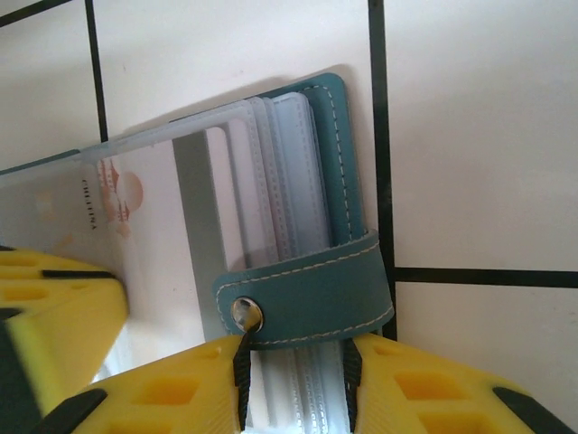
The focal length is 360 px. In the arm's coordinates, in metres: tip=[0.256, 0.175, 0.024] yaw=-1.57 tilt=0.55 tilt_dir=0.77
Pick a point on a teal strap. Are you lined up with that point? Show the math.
Teal strap: at (307, 289)
Spot straight below the gripper: (302, 346)
Gap right in the image ≈ 0.007 m
Gap up in the image ≈ 0.019 m
Image right, in the arm's axes = (cos(yaw), sin(yaw)) = (cos(-1.57), sin(-1.57)) = (0.001, -1.000)
Image up, in the arm's axes = (-sin(yaw), cos(yaw)) = (1.000, 0.001)
Move = gap right × image right + gap up × image up = 0.007 × (0.001, -1.000) + 0.019 × (1.000, 0.001) = (0.019, -0.007) m
Target = tip + move = (0.256, 0.175) + (0.019, -0.007) = (0.275, 0.168) m
Distance to move = √(0.019² + (-0.007)²) = 0.02025 m
Lined up (within 0.02 m)? 0.02025 ≥ 0.02, so no
